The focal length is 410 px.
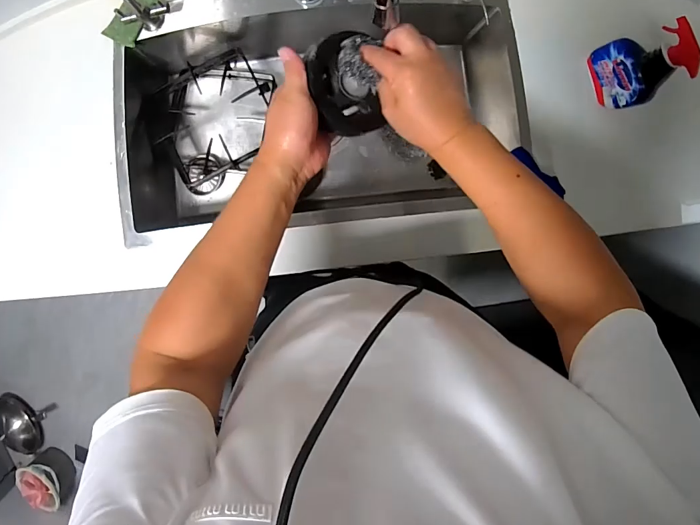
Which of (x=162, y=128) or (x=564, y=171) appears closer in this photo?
(x=564, y=171)

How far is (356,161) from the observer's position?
2.791 ft

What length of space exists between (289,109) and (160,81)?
1.624ft

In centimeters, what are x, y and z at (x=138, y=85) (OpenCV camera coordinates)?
(-41.1, -33.7, 66.3)

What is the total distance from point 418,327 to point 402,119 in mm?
213

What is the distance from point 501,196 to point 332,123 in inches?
7.52

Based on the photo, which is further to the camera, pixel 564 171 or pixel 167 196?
pixel 167 196

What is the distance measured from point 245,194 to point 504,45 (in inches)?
22.29

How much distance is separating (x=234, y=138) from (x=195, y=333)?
0.595m

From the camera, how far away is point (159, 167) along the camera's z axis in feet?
2.552

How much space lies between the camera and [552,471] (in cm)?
19.0

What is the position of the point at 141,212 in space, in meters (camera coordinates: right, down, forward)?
(-0.376, -0.087, 0.668)

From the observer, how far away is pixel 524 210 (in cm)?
35.1

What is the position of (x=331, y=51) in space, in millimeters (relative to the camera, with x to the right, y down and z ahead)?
(-21, -239, 420)

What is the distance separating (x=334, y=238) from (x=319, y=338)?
0.316m

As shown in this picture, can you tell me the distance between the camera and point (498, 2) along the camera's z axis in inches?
24.59

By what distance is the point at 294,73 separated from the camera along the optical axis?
39.6 cm

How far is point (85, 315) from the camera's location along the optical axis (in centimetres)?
139.0

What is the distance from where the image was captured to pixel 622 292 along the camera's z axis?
31.7 centimetres

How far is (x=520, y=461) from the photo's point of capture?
0.202 m
